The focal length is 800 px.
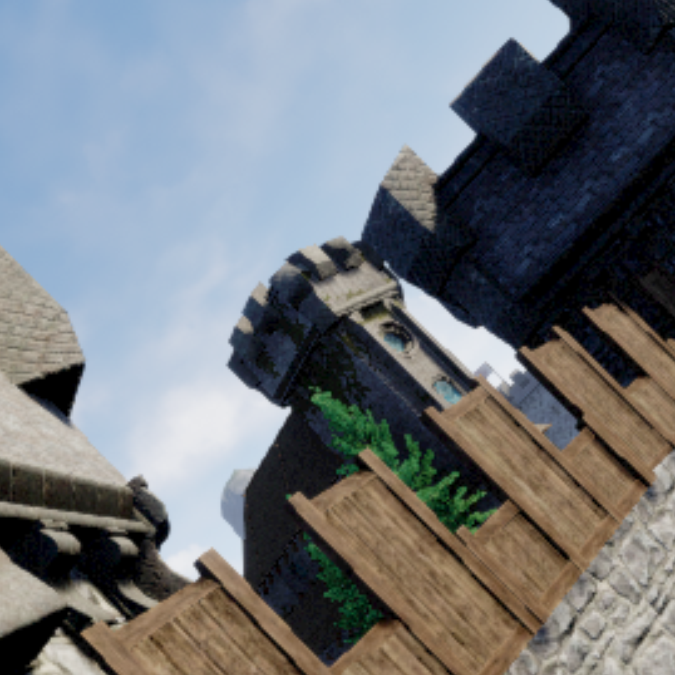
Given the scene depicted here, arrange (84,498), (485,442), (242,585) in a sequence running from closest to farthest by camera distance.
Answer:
(242,585), (84,498), (485,442)

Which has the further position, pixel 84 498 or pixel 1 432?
pixel 84 498

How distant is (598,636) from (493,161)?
9.65 meters

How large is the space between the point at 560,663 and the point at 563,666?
3 centimetres

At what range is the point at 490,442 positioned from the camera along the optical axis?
8.07 m

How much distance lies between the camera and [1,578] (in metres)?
4.87

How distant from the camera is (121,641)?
16.8 feet

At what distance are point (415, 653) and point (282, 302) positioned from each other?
35.9 meters

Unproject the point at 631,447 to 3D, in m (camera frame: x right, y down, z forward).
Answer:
(3.51, 1.31, 9.08)

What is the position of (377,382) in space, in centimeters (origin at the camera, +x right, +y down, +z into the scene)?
(216, 237, 3980)

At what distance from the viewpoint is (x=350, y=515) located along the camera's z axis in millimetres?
6626

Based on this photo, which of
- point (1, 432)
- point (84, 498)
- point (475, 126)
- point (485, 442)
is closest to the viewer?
point (1, 432)

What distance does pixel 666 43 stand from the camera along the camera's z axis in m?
13.7

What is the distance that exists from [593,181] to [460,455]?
790 centimetres

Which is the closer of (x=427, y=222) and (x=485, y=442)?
(x=485, y=442)

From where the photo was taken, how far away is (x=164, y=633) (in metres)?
5.28

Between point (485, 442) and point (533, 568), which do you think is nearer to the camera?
point (533, 568)

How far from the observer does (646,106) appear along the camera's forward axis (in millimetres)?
13727

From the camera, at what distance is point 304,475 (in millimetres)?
46205

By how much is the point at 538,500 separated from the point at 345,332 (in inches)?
1314

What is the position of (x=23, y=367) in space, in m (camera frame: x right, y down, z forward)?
(-2.86, 0.36, 8.13)

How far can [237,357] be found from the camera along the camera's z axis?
44725 millimetres

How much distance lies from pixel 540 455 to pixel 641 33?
880 centimetres
